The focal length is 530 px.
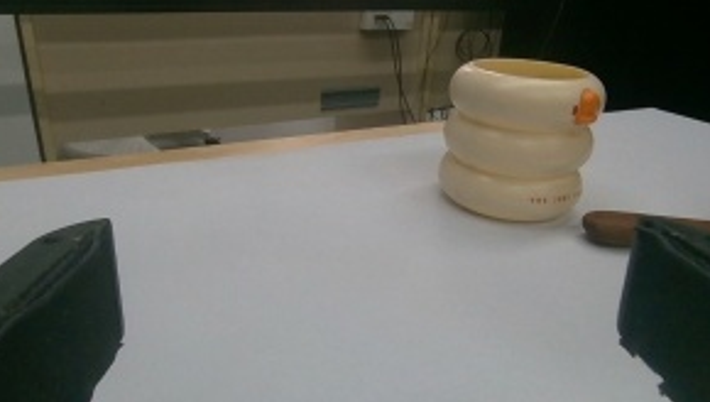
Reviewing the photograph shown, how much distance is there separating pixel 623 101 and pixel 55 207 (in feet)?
5.194

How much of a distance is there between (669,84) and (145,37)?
137.9cm

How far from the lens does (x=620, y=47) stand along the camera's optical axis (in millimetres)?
1579

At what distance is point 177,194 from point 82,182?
7.9cm

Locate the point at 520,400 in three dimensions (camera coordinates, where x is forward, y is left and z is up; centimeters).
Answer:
(22.6, -6.8, -8.3)

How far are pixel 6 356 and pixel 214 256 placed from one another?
0.258 meters

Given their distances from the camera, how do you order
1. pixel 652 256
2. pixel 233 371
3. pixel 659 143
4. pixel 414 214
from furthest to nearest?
pixel 659 143 → pixel 414 214 → pixel 233 371 → pixel 652 256

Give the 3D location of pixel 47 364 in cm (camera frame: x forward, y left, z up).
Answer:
(6.7, 4.1, -2.2)

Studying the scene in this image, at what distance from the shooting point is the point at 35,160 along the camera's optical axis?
4.272 feet

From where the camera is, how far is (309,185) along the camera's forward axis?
42.4 centimetres

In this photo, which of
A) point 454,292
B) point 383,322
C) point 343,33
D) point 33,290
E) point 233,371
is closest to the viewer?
point 33,290

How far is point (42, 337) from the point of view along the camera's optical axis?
0.066 m

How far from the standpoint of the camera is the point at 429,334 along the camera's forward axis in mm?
262

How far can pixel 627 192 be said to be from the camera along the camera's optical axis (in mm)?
453

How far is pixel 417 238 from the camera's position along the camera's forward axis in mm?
352

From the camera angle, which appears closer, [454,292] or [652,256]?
[652,256]

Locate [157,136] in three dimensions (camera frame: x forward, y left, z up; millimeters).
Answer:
(1489, 568, 186)

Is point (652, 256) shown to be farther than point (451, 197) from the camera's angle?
No

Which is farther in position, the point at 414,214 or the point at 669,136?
the point at 669,136

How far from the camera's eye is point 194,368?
0.225 metres

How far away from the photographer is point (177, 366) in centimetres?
22.5

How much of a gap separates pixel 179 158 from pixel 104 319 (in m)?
0.480
